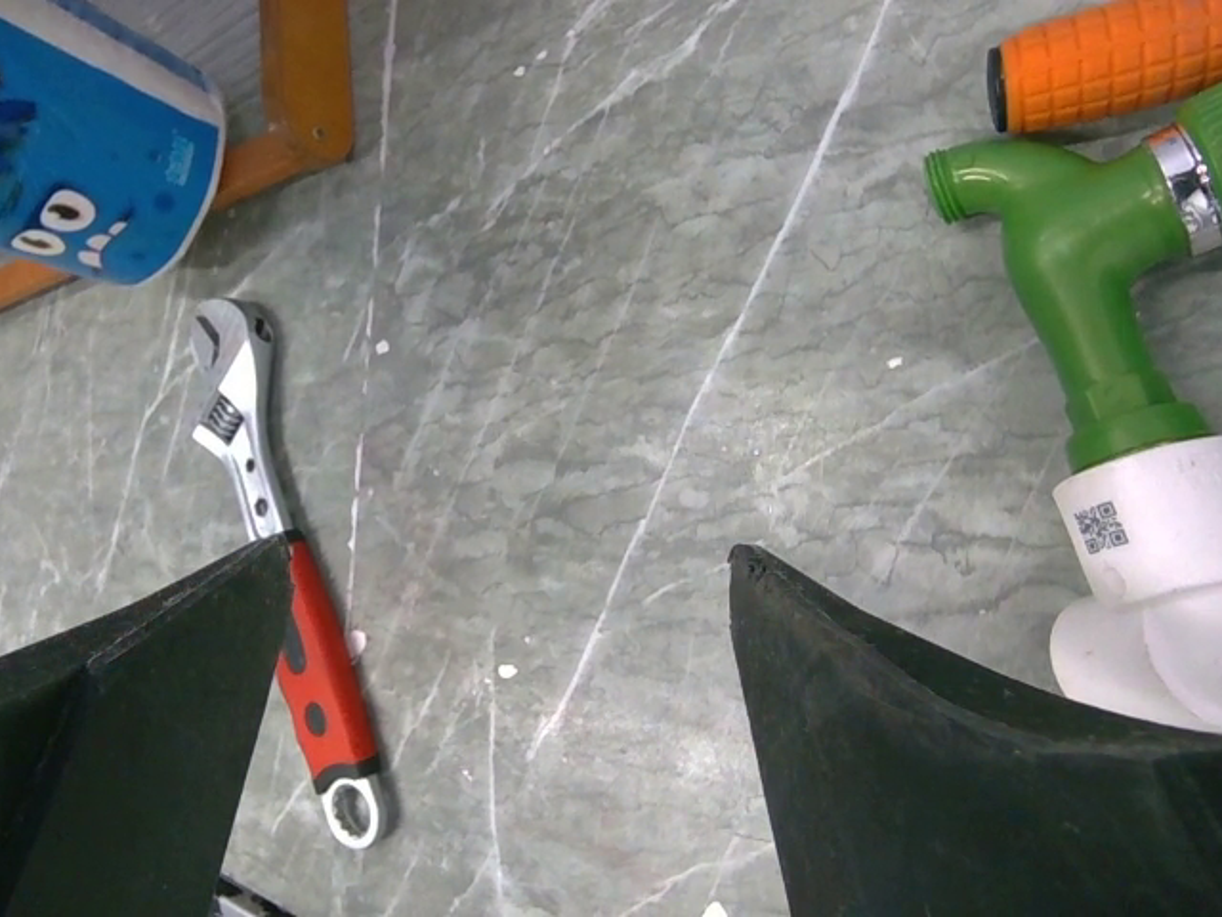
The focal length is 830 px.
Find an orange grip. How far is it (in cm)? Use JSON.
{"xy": [1123, 56], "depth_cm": 19.1}
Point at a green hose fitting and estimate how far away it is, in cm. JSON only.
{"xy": [1219, 186], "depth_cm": 17.4}
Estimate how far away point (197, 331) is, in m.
0.40
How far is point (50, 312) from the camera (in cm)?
50.4
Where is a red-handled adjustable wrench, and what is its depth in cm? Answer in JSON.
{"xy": [319, 686], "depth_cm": 34.4}
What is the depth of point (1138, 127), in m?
0.21
